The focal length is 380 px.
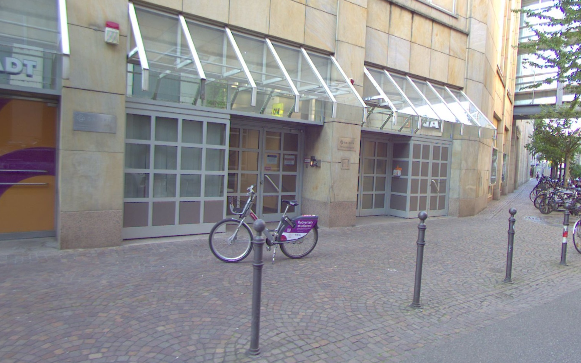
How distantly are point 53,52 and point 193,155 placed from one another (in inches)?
120

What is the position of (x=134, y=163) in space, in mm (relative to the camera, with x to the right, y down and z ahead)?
(-2764, -303, 6889)

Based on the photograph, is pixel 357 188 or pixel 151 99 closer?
pixel 151 99

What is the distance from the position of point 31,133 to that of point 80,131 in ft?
4.19

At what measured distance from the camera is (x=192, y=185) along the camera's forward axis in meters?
7.52

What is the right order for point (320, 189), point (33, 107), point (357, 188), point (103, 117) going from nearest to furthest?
point (103, 117), point (33, 107), point (320, 189), point (357, 188)

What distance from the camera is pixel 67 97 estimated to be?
18.9ft

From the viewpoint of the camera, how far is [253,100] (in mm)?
6338

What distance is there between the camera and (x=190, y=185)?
7.48 meters

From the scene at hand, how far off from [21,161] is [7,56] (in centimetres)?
167

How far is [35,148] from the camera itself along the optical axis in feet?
21.3

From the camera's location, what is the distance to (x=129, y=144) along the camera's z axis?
6806mm

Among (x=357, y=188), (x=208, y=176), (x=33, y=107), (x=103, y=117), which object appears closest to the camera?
(x=103, y=117)

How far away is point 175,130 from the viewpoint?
7042mm

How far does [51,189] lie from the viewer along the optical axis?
6.61 meters

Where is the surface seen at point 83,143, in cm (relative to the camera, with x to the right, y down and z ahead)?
(-314, -56, 590)

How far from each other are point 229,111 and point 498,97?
15.6 meters

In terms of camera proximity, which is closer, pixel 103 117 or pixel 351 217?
pixel 103 117

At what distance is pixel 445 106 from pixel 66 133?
399 inches

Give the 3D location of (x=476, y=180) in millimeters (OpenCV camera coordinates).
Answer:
(6458, -36, 12952)

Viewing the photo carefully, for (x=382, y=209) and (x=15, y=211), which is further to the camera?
(x=382, y=209)

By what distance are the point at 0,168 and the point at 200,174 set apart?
3.14m

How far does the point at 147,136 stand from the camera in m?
6.78
